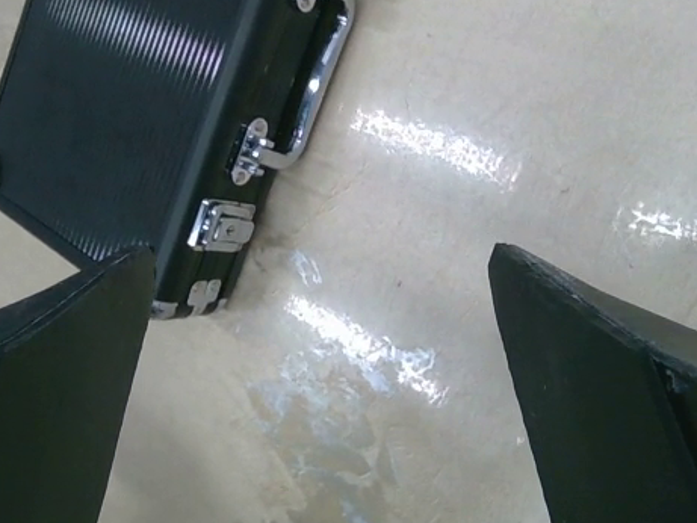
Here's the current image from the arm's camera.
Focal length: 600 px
Forward gap along the gripper's axis between gripper tips and the flat black case at (164,12) (centimetres)? Answer: 19.7 cm.
Work out how far left or right the flat black case at (164,12) is from the claw. [centimetres] Answer: Left: 8.7 cm.
